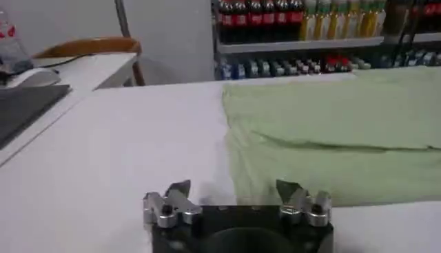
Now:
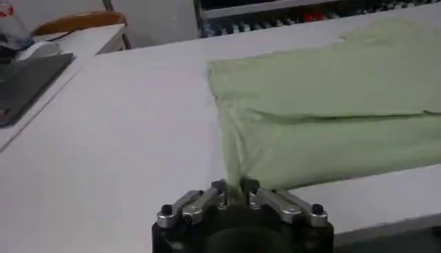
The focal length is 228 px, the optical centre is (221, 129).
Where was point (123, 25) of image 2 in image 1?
[135, 55]
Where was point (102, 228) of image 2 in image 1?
out of view
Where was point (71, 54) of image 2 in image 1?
[67, 86]
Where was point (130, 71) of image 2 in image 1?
[130, 117]
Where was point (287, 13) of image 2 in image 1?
[309, 54]
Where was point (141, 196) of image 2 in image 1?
out of view
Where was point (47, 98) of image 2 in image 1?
[12, 150]
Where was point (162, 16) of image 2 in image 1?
[178, 46]
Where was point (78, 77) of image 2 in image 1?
[64, 119]
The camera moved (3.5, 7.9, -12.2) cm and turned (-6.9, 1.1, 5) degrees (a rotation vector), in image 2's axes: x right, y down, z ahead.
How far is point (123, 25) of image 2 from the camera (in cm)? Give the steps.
In image 1: (135, 55)
Lens distortion: small
With the camera's turn undone = (135, 55) rotated by (6.9, -1.1, -5) degrees = (118, 31)
Disparity in y = 31 − 25 = 6 px, too small to triangulate
Depth by eye ≈ 92.0 cm
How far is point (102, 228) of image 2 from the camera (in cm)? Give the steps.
In image 1: out of view, so can't triangulate
Depth by eye ≈ 21.6 cm
